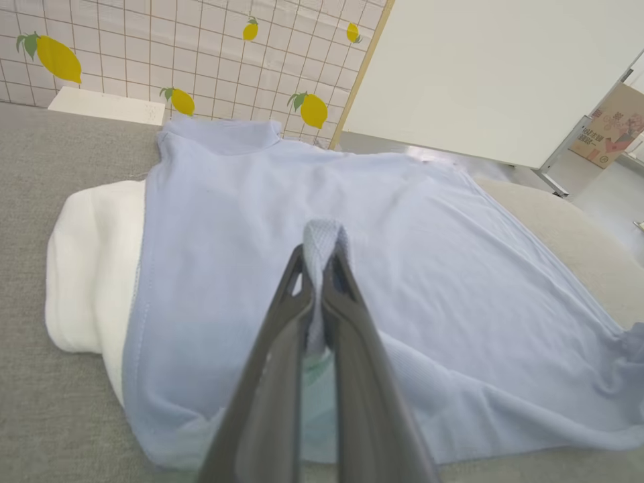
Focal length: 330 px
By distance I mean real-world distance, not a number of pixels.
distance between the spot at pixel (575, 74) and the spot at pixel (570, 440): 1460 mm
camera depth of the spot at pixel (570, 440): 229 mm
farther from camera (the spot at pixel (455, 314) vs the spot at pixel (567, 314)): the spot at pixel (567, 314)
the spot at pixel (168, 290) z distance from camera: 186 mm
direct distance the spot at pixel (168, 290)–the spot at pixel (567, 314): 361 mm
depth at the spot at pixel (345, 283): 88 mm
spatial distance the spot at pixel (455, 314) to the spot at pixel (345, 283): 216 mm
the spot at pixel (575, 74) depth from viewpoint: 1203 mm
